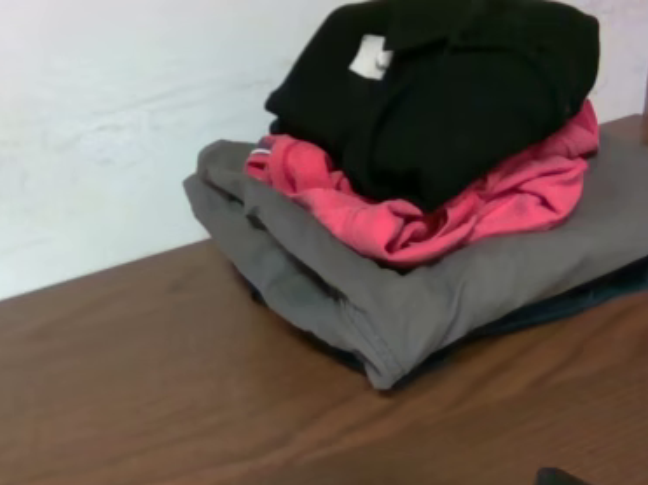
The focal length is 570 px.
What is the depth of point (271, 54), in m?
0.54
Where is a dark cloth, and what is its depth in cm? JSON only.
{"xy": [482, 88], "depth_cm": 32.3}
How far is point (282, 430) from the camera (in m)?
0.35
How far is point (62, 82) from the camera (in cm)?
52.2
